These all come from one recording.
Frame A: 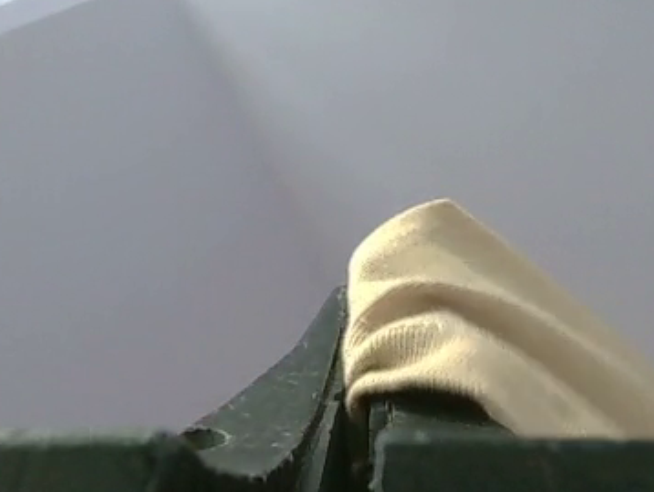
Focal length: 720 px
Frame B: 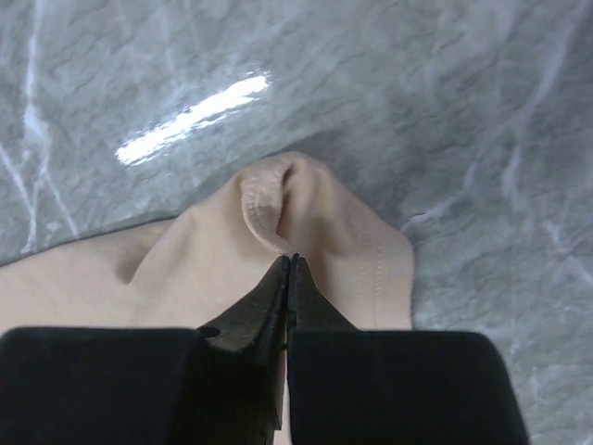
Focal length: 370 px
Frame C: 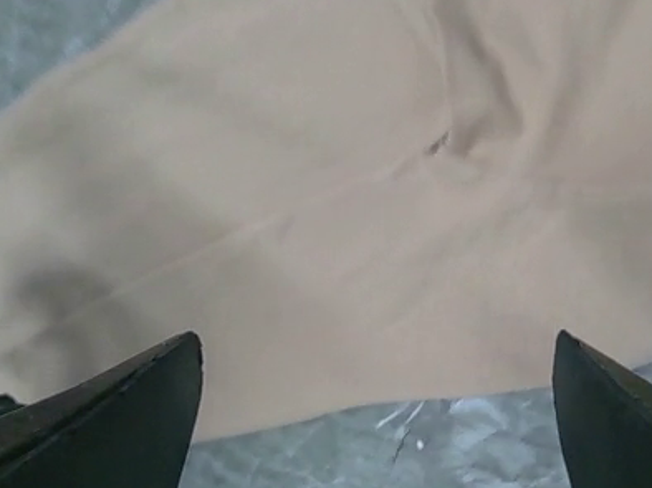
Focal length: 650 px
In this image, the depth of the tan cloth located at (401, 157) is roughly 27.4 cm.
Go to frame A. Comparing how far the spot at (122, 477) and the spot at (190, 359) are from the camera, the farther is the spot at (190, 359).
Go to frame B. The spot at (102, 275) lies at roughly 20.1 cm from the camera.
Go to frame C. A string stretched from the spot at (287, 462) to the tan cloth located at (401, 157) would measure 16.9 cm.
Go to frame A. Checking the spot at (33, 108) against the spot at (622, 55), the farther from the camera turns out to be the spot at (33, 108).
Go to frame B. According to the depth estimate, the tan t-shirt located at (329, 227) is 16.3 cm from the camera.
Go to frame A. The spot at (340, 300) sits 13.3 cm from the camera.
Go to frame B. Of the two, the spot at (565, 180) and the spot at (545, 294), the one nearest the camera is the spot at (565, 180).
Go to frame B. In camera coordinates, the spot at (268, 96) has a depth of 15.0 cm.
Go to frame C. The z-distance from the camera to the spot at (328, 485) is 32.3 cm.
